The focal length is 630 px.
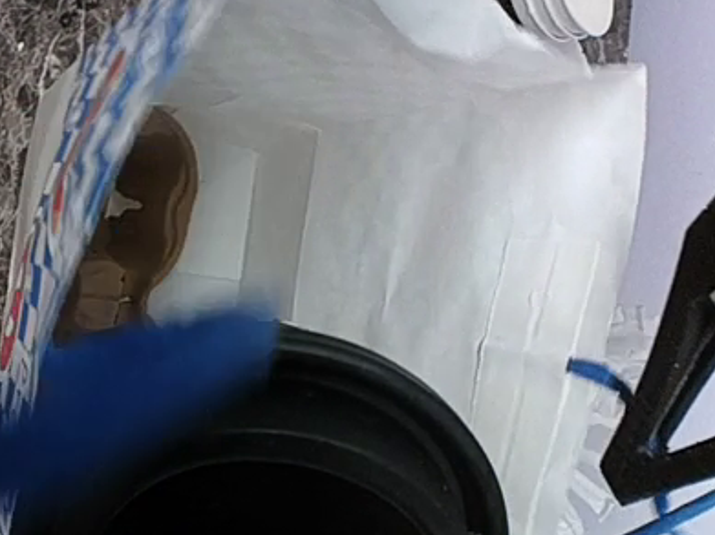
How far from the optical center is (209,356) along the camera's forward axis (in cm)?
9.0

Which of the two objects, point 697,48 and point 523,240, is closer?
point 523,240

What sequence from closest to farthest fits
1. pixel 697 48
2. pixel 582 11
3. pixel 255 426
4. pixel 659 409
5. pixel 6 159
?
pixel 255 426 → pixel 659 409 → pixel 6 159 → pixel 582 11 → pixel 697 48

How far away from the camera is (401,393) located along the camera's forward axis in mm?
95

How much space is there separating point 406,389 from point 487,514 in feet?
0.089

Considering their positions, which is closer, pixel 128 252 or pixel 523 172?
pixel 523 172

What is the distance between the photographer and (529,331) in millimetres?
216

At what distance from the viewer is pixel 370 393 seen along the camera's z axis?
0.094 metres

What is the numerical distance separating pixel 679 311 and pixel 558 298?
0.063 meters

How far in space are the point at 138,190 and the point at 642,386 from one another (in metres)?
0.268

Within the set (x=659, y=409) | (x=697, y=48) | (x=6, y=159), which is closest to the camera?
(x=659, y=409)

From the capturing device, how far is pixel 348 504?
0.270 feet

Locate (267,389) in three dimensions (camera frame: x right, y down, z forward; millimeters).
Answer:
(-13, 18, 89)

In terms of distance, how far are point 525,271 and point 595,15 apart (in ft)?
1.082

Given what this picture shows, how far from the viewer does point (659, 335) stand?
0.524 feet

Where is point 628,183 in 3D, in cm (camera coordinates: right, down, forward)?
(9.9, -3.0, 21.4)

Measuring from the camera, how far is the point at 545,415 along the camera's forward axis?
216 mm

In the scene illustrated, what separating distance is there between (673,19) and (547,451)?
0.795 m

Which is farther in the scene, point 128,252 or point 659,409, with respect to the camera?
point 128,252

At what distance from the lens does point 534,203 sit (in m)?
0.214

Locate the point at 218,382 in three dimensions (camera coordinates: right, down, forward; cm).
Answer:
(-2.0, 1.7, 8.8)

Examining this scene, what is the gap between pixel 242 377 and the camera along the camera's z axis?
0.294ft
